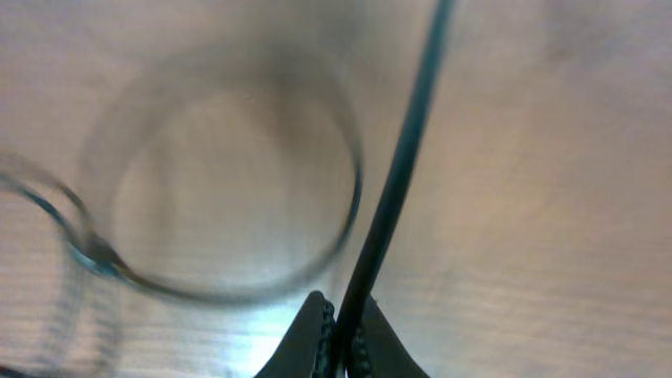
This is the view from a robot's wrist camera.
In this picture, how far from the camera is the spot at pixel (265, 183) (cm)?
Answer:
About 24.6 cm
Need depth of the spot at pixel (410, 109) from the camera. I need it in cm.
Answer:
About 25.7 cm
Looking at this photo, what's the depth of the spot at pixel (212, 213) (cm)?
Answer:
About 24.2 cm
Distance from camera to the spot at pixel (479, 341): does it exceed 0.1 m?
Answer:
Yes
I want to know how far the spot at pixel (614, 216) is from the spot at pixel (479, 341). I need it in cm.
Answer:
About 14.9 cm
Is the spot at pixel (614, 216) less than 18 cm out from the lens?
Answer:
No
